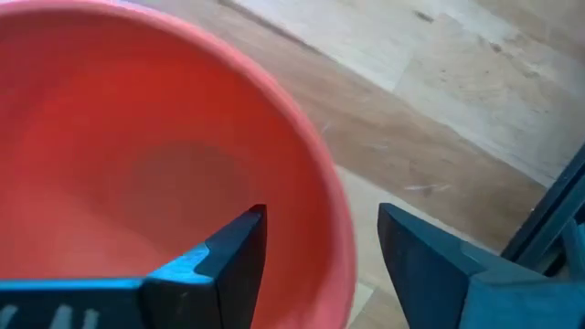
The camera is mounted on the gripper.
Q: The red plastic bowl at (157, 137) left of the gripper? Reply YES or NO.
A: YES
Q: How far away along the pointing direction is the red plastic bowl from the gripper fingertips? Use meters. Just the number.
A: 0.040
